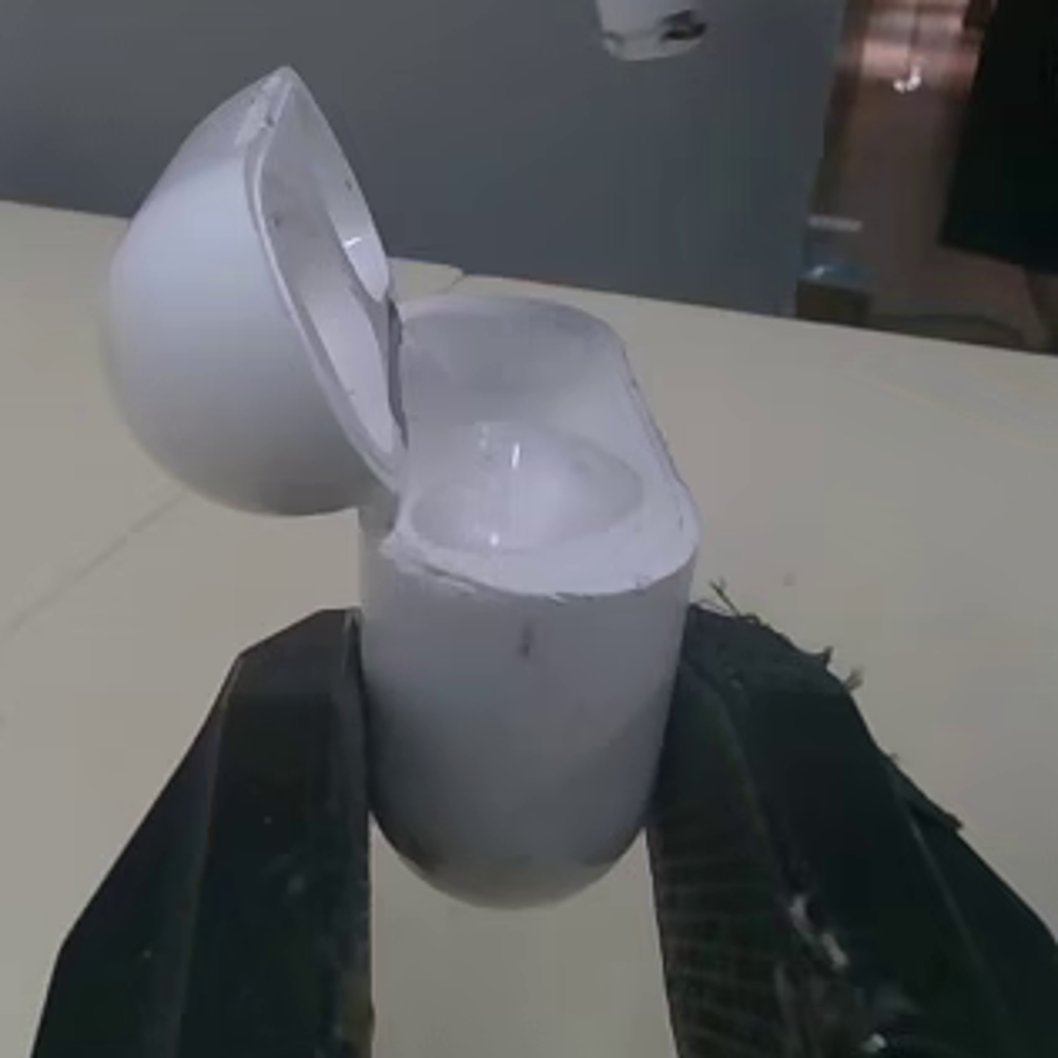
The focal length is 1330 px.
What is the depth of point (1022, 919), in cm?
6.5
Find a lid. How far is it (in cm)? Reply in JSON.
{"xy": [249, 306], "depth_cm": 7.2}
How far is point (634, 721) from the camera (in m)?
0.079
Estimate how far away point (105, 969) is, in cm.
6.4
